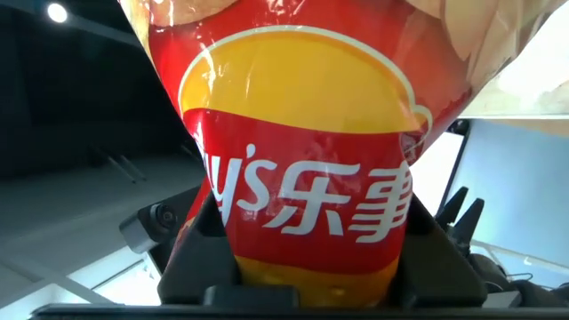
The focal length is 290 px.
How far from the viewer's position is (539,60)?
1.588 feet

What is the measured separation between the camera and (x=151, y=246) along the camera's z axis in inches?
7.51

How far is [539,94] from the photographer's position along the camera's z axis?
480 mm

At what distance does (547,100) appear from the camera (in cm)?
49.6
